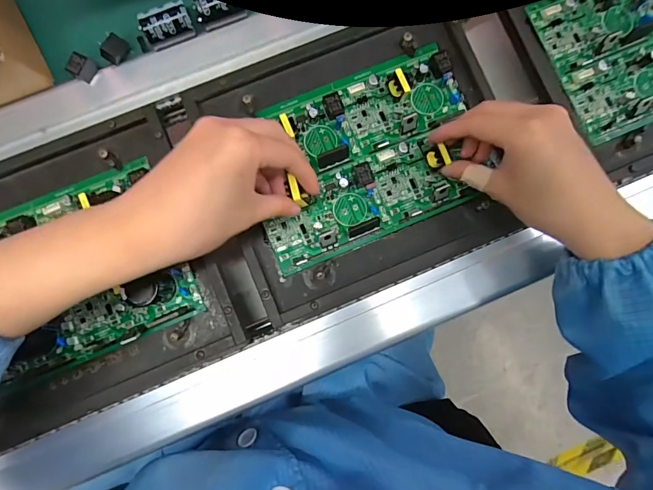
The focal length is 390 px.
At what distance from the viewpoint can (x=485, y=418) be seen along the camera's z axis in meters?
1.09

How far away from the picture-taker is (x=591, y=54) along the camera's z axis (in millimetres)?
379

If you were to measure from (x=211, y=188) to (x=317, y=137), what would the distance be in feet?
0.53

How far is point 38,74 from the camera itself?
1.123 ft

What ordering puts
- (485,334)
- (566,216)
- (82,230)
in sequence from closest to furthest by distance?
(82,230)
(566,216)
(485,334)

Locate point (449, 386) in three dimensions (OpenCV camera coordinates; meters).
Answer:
(0.329, 0.379, 1.050)

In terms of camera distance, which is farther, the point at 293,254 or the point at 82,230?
the point at 293,254

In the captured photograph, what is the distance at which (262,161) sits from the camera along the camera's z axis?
250mm

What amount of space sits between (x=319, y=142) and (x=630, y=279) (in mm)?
261

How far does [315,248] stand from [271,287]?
0.05 meters

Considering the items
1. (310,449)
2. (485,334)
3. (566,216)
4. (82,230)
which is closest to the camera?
(82,230)

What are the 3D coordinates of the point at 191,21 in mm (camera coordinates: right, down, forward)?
(-122, -202, 355)

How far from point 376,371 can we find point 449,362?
663 mm

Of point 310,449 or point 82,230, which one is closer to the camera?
point 82,230

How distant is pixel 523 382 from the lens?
1.08m

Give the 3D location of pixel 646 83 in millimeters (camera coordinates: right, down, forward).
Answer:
(311, -156, 381)

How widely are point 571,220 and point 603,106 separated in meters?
0.18

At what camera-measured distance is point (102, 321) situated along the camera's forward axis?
0.34m

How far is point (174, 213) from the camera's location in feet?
0.75

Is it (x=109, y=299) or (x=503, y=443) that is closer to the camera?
(x=109, y=299)

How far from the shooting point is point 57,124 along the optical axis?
0.36m

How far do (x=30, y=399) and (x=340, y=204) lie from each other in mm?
318

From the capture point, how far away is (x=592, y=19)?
0.38m
